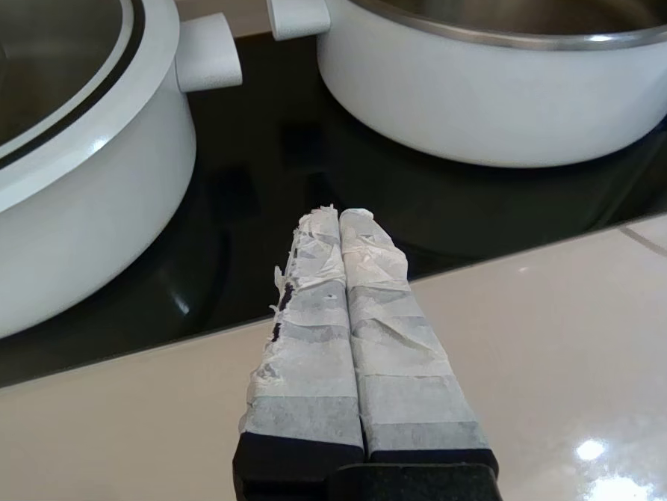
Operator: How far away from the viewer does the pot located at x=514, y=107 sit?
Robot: 34.1 centimeters
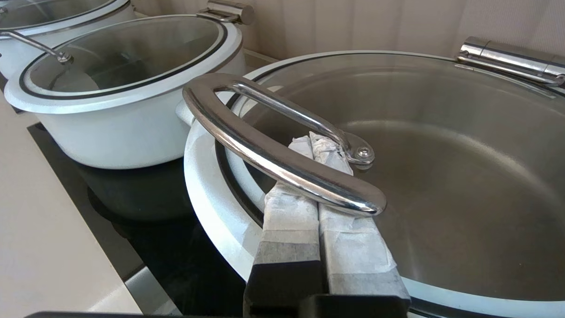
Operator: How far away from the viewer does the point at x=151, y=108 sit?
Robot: 35.9 centimeters
